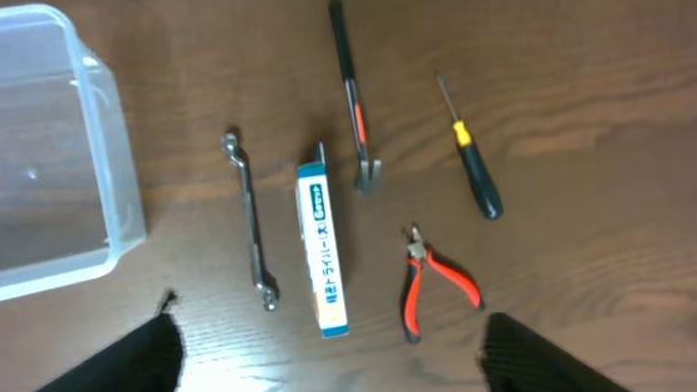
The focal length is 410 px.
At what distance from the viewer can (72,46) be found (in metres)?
0.261

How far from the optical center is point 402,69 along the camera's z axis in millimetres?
397

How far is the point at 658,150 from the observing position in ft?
1.451

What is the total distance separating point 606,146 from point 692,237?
0.461 ft

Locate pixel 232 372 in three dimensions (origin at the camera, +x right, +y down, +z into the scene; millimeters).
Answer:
(-108, 164, 370)

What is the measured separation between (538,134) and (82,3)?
0.450 m

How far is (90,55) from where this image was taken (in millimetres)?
299

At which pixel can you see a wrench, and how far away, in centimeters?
(249, 219), 36.9 centimeters

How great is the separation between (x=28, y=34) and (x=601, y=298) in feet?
1.826

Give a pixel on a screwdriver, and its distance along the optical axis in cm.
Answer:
(470, 162), 39.3 cm

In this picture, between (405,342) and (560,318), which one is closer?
(405,342)

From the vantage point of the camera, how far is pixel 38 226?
34.1 centimetres

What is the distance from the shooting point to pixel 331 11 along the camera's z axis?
0.380 meters

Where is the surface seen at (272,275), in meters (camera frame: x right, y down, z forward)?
(-0.071, 0.074, 0.376)

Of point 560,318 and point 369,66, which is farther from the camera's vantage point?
point 560,318

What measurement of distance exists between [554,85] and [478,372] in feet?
0.988

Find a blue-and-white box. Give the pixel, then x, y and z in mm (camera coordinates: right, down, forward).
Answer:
[321,245], at (-21, 37, 306)

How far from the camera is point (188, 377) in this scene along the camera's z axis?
36.3cm

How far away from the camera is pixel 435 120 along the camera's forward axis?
40.2 cm

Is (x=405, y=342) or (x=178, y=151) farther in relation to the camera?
(x=405, y=342)
